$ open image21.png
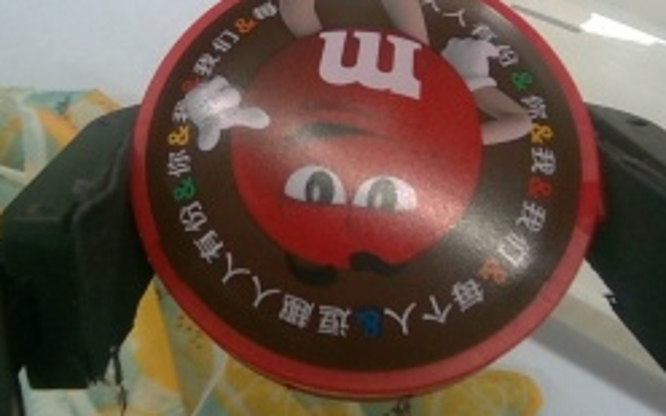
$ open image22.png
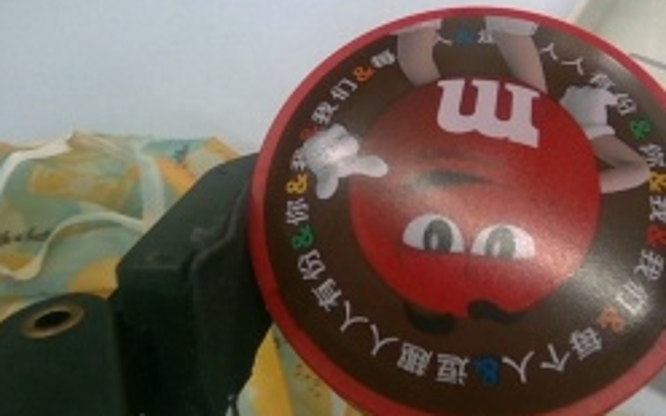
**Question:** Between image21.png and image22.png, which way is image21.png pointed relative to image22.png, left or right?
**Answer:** right

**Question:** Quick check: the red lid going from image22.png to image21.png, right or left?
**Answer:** left

